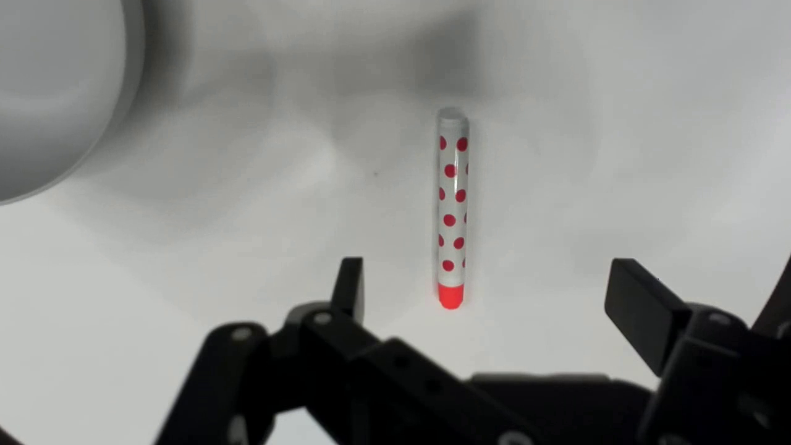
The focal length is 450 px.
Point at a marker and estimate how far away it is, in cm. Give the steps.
Position in the image: (452, 206)
Edge pixels: (451, 309), (453, 109)
Apparent size = √((453 − 451)² + (309 − 109)²) = 200 px
Real size ≈ 13.4 cm
Depth = focal length × real size ÷ apparent size = 450 × 13.4 ÷ 200 = 30.1 cm
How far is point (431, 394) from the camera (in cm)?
8.3
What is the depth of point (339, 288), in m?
0.134
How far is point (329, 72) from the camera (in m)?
0.258
